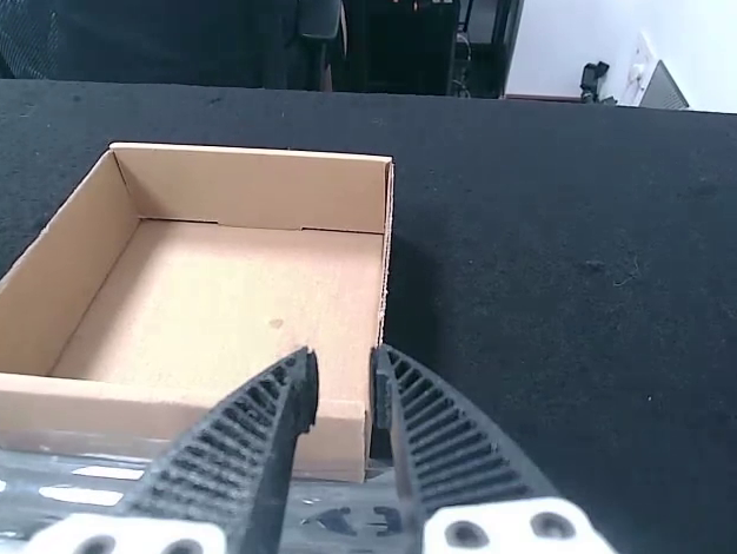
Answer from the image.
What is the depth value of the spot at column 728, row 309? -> Roughly 10.6 inches
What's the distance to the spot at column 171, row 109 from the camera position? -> Roughly 16.1 inches
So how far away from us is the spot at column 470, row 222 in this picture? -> Roughly 12.5 inches
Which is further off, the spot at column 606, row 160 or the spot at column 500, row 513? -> The spot at column 606, row 160
